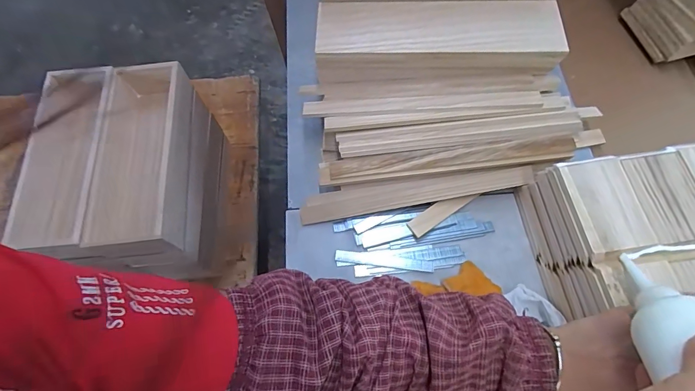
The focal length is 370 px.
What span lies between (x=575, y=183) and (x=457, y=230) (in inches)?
5.62

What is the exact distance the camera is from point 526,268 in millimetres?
431

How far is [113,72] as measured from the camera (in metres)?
0.567

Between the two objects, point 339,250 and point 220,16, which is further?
point 220,16

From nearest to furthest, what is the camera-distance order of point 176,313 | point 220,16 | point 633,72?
point 176,313 < point 633,72 < point 220,16

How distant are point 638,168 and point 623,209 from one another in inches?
1.82

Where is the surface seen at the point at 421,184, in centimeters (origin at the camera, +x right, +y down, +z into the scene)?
(9.0, -1.3, 45.0)

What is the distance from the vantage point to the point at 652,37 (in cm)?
53.4

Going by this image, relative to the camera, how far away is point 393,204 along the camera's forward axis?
1.495 ft

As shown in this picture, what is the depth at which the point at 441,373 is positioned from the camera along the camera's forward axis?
0.261 metres

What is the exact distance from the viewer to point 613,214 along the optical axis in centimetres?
33.5

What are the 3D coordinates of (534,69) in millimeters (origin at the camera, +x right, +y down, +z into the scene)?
(219, -148, 435)

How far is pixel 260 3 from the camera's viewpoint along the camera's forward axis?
5.101ft

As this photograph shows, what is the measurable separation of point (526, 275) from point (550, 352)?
16.1 centimetres

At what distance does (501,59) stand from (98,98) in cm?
58.9

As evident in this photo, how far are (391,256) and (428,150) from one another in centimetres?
13.2

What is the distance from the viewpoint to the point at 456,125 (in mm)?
436

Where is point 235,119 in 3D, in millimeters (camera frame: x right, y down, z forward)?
(-249, -169, 831)

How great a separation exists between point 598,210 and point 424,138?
18.8 centimetres

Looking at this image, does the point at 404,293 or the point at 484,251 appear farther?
the point at 484,251

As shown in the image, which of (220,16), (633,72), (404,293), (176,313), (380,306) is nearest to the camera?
(176,313)

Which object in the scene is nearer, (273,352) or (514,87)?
(273,352)

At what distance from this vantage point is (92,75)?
56.5 centimetres
